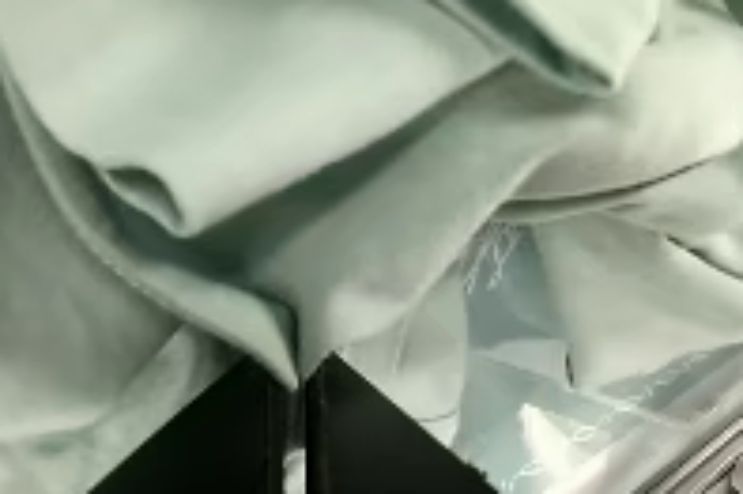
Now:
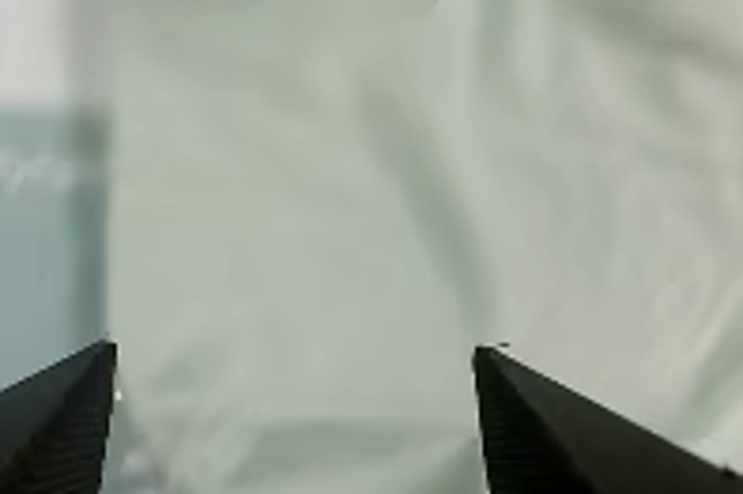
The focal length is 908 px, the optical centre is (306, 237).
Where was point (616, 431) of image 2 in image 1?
on the gripper
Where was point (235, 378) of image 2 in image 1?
out of view
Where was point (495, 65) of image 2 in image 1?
out of view
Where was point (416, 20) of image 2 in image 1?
out of view
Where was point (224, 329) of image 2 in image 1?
out of view
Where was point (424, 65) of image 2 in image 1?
out of view
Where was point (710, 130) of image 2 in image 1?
out of view
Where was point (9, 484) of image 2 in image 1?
on the gripper
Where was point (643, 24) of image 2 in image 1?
out of view
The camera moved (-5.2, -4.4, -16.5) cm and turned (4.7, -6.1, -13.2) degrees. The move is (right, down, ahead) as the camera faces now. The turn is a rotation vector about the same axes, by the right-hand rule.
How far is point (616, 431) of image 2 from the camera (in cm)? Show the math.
In image 1: it moves with the camera, so can't triangulate
Estimated depth ~ 9.3 cm
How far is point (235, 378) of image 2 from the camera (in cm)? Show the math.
In image 1: out of view, so can't triangulate
Estimated depth ~ 31.1 cm
